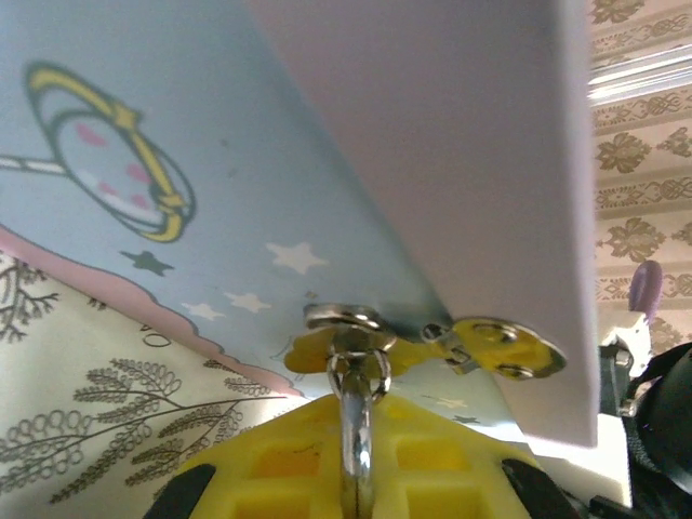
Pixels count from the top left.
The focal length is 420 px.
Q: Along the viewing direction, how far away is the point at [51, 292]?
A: 66 millimeters
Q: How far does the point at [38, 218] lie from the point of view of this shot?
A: 52 millimeters
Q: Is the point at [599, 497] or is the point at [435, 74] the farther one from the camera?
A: the point at [599, 497]
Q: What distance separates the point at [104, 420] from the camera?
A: 72 millimeters
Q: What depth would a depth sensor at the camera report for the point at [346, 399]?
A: 68 millimeters
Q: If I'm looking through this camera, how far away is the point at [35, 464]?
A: 63 millimeters
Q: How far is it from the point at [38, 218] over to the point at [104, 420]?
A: 39 millimeters
